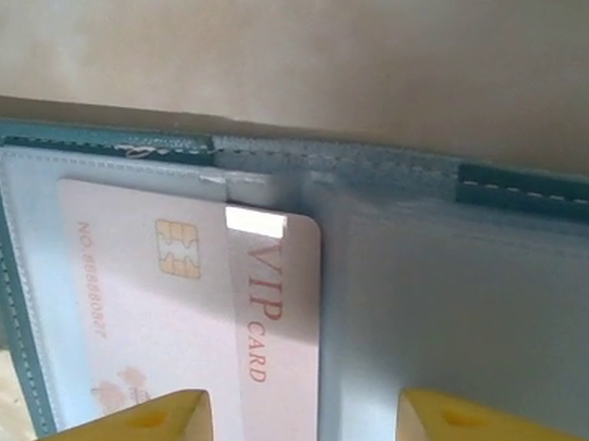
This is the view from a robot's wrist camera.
[request] Depth to point x=336, y=271, please.
[reply] Around 102 millimetres
[request] I'd like to know how much farther point x=15, y=259 is than point x=206, y=90 from where the camera is.
[reply] Around 29 millimetres
[request] Tell me by how much point x=345, y=395 is farther from the camera than point x=433, y=440.
[reply] Around 37 millimetres
[request] If I'm looking through this camera, how far away is point x=401, y=97?
[reply] Around 91 millimetres
